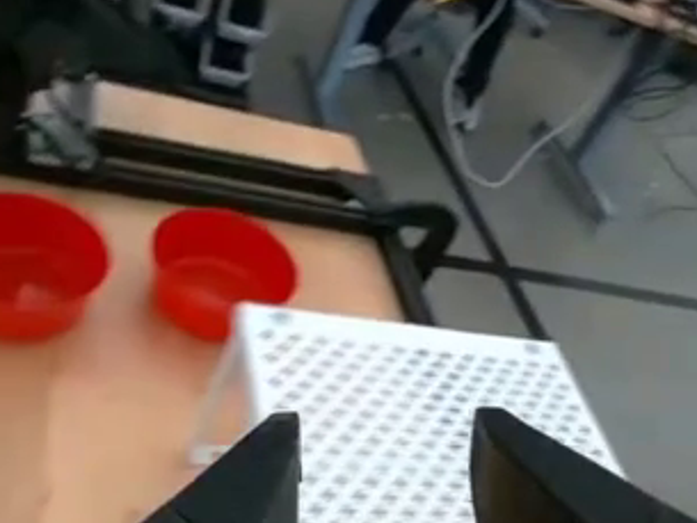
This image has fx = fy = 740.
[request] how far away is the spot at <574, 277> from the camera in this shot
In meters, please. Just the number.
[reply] 2.623
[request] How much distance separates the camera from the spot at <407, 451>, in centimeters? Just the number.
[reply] 37.2
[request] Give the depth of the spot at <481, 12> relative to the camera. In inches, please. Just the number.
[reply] 108.7
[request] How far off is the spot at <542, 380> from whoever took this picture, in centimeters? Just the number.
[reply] 45.8
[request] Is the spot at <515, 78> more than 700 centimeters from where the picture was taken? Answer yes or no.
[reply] no
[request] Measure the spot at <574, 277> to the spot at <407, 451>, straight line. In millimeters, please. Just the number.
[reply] 2373
